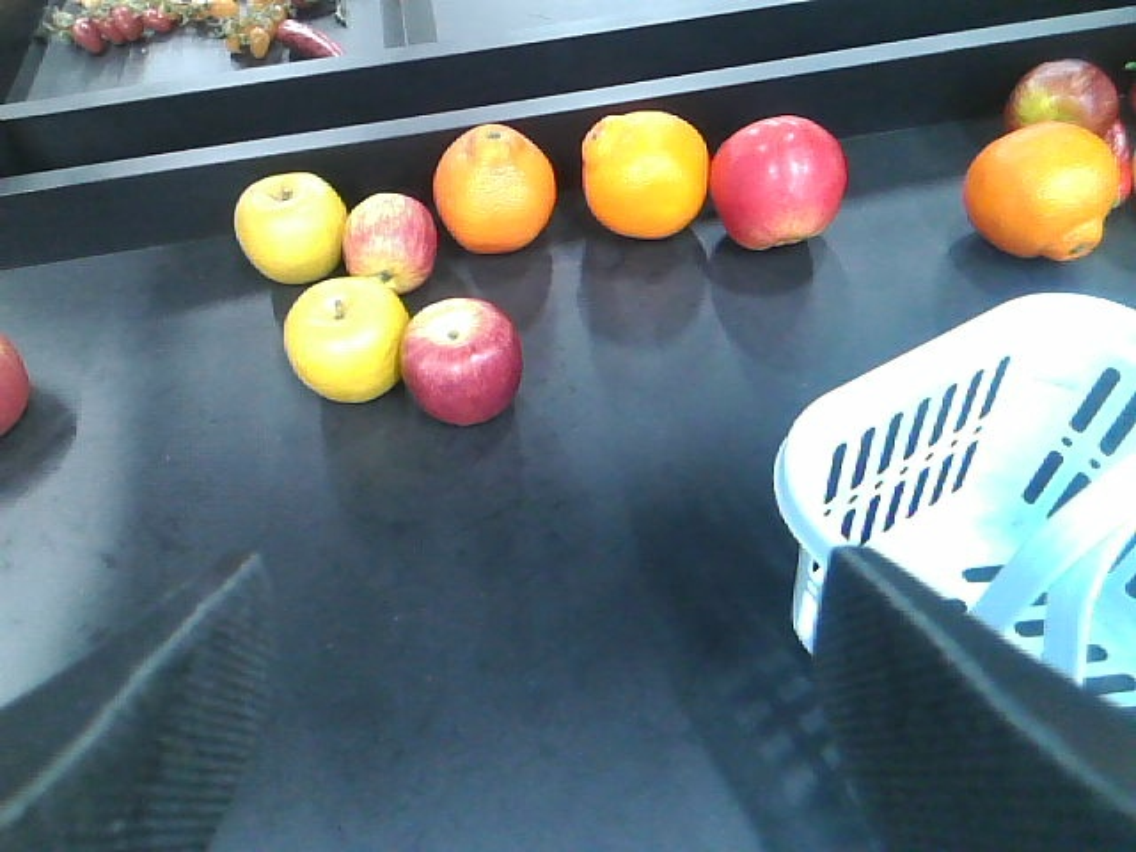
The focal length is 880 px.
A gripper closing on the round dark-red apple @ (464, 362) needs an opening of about 74 millimetres.
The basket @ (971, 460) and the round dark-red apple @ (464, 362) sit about 287 millimetres from each other.
